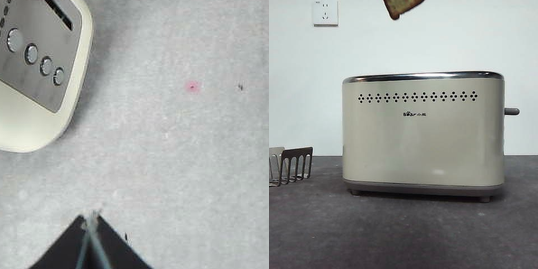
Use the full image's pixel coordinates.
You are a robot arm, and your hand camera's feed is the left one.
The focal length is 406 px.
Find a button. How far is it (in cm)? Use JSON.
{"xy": [14, 41], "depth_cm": 25.1}
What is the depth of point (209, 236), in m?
0.31
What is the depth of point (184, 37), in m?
0.35
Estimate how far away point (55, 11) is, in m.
0.29
